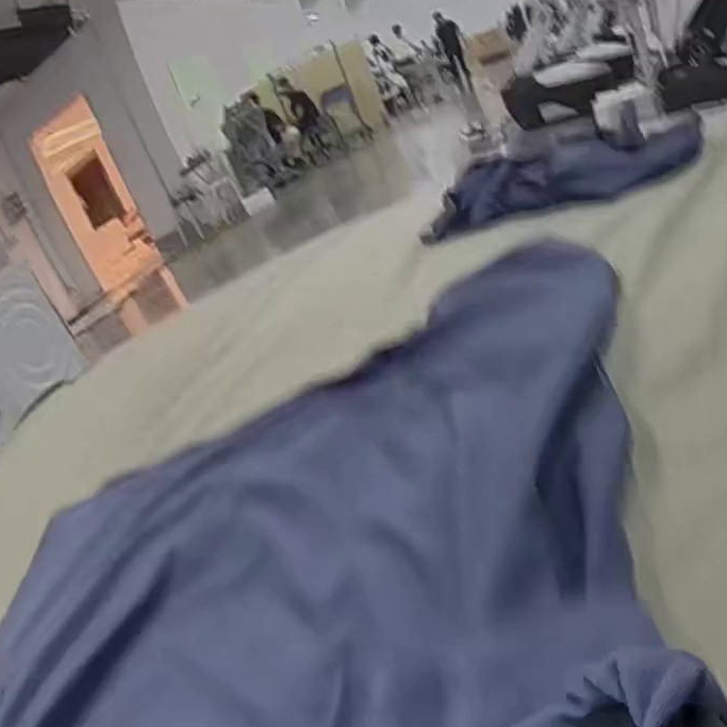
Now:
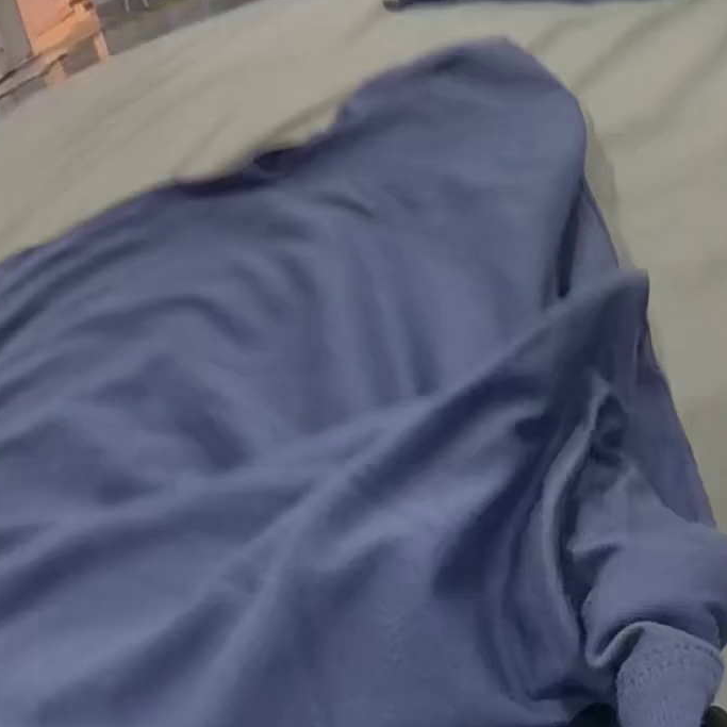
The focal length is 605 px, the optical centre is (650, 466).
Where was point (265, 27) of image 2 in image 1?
[310, 272]
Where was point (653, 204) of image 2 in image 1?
[726, 453]
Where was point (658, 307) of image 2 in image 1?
out of view
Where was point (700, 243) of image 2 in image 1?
out of view
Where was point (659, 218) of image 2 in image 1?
out of view
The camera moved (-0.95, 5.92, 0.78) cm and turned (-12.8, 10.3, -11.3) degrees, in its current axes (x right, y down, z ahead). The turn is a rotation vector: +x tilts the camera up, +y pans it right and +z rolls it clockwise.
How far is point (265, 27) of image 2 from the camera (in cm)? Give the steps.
Match in image 1: (310, 272)
Lens distortion: too large to triangulate
Depth by eye ≈ 52.7 cm
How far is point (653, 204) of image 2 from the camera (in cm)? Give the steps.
Match in image 1: (726, 453)
Lens distortion: too large to triangulate
Depth by eye ≈ 27.8 cm
